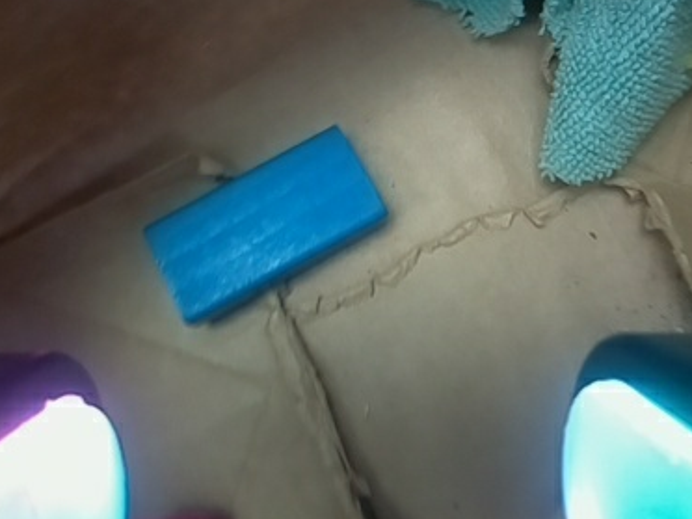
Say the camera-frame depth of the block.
17.2 cm
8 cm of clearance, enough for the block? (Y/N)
Y
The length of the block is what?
6.3 cm
